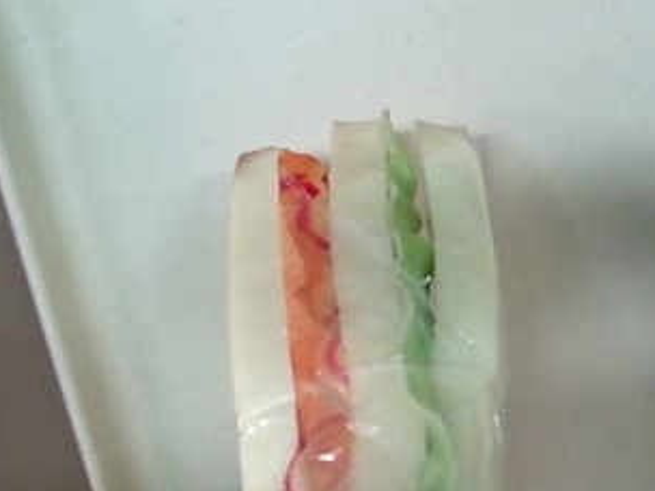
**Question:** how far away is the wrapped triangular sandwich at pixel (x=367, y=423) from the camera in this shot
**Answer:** Looks like 127 millimeters.

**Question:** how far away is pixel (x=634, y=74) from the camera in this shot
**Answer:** Looks like 186 millimeters.

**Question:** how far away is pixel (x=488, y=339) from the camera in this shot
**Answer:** Looks like 143 millimeters.

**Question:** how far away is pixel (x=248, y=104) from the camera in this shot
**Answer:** Looks like 204 millimeters.

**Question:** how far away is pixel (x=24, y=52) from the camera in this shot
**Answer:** Looks like 210 millimeters.

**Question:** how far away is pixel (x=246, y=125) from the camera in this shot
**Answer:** Looks like 205 millimeters.

